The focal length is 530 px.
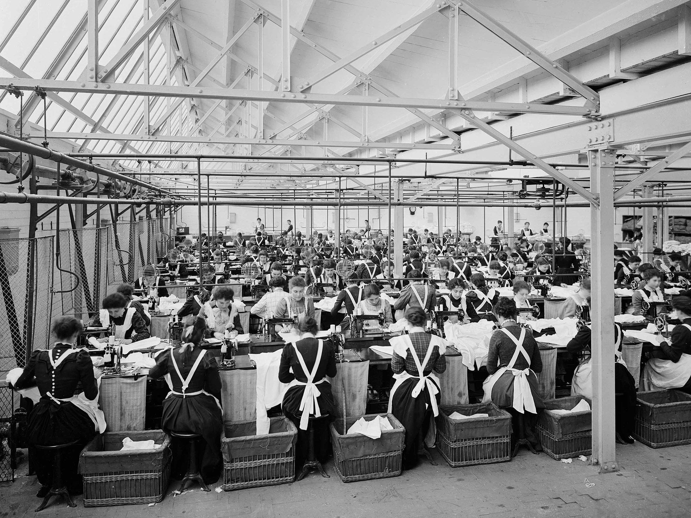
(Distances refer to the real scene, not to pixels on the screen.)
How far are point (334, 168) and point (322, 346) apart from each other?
10806 mm

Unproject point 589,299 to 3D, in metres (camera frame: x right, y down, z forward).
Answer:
(2.69, 0.45, 5.85)

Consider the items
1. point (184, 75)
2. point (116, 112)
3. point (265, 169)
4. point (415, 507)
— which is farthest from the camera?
point (265, 169)

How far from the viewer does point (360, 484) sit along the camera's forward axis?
4391 millimetres

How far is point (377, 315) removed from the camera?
20.9 ft

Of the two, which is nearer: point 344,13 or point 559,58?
point 559,58

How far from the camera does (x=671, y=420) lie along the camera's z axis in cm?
511

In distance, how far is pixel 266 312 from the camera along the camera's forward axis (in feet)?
22.4

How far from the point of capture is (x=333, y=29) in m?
7.36

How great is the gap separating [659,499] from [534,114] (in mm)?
4935

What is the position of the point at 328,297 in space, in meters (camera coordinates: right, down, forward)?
(-0.29, 0.63, 8.77)

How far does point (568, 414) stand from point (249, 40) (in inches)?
333

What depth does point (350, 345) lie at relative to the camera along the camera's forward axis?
5.74 metres

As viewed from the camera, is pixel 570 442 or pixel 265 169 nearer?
pixel 570 442

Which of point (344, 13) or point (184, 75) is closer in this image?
point (344, 13)

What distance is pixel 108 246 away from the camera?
9898 millimetres

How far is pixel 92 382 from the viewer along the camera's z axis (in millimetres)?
4043

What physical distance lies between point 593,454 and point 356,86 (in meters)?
5.84

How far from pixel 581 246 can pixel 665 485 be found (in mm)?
12179

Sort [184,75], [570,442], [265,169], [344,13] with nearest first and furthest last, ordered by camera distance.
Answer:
[570,442] < [344,13] < [184,75] < [265,169]

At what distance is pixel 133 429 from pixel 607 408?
161 inches

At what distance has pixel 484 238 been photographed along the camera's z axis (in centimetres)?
2258

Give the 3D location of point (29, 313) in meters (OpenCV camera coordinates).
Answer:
(-2.68, 0.46, 4.52)
